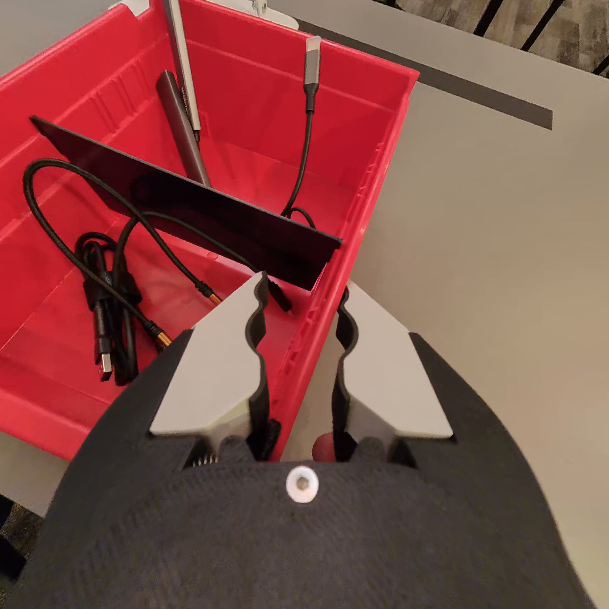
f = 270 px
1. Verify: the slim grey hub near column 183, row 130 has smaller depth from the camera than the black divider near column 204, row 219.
No.
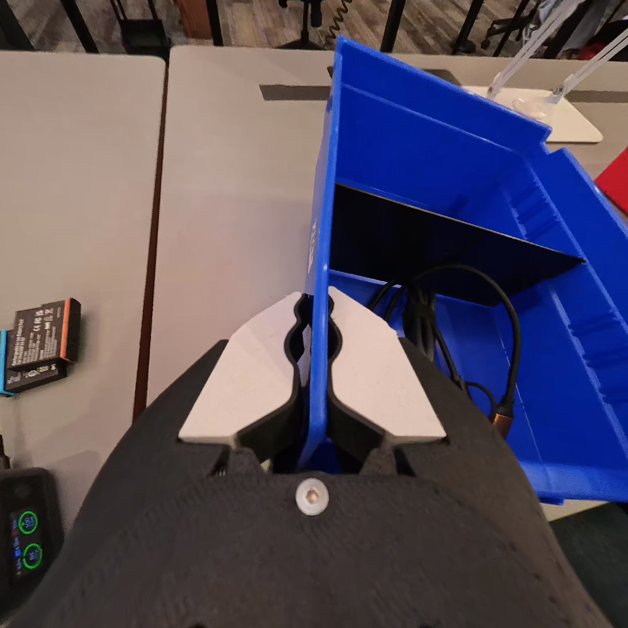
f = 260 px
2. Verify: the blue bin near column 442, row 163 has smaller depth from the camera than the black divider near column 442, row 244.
No.
